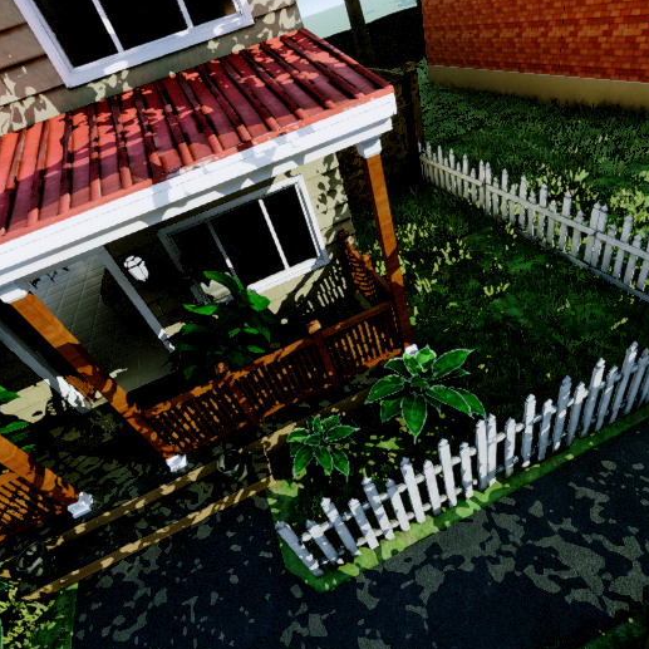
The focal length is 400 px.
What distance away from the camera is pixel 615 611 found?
313 centimetres

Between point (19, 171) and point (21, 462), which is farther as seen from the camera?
point (21, 462)

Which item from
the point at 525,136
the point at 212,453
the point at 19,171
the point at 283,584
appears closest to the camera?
the point at 19,171

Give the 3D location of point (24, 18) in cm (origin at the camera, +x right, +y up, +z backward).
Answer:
(-271, 277, -383)

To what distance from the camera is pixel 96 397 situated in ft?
21.2

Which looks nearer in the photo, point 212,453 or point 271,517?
point 271,517

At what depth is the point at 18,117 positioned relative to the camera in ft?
13.7

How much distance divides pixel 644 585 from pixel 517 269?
15.0 feet

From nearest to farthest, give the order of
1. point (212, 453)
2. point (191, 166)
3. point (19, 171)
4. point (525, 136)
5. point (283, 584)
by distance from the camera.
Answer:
point (191, 166) → point (19, 171) → point (283, 584) → point (212, 453) → point (525, 136)

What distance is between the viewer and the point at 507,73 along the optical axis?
1262cm

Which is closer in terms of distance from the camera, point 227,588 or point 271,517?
point 227,588

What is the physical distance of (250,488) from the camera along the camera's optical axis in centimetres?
474

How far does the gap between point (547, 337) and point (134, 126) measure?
537 centimetres

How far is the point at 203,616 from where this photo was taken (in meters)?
3.99

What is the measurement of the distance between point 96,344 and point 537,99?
1346 centimetres

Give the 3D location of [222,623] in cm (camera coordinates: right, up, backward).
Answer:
(-99, -294, -390)

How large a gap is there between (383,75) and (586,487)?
31.3 feet

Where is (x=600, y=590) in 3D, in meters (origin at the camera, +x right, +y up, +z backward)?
(2.34, -2.25, -3.25)

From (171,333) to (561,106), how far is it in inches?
477

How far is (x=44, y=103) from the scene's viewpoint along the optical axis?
13.7ft

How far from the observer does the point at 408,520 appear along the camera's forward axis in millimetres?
4132

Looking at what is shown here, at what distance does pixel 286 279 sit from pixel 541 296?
151 inches

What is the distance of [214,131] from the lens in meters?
3.36
